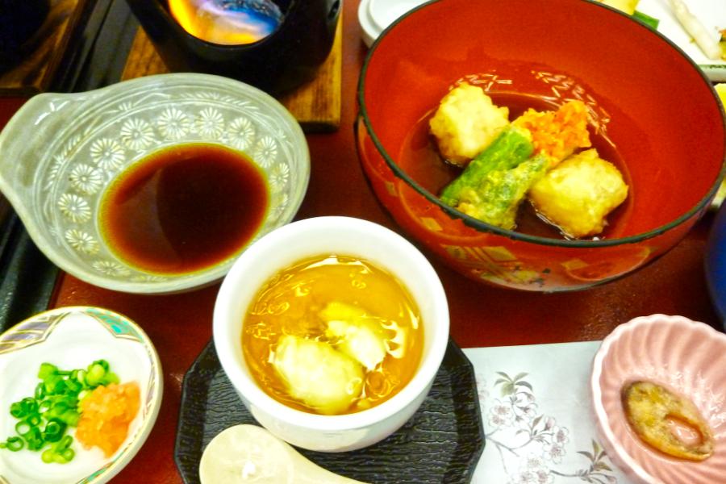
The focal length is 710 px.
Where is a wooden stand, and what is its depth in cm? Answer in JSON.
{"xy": [298, 101], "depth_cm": 34.2}
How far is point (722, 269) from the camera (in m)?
0.259
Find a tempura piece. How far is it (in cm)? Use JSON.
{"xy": [579, 194], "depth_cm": 26.7}
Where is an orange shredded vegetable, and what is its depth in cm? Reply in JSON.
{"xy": [557, 130], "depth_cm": 28.5}
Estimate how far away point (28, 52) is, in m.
0.342
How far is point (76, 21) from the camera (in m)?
0.360
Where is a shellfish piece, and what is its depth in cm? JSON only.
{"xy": [664, 419], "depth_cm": 25.0}
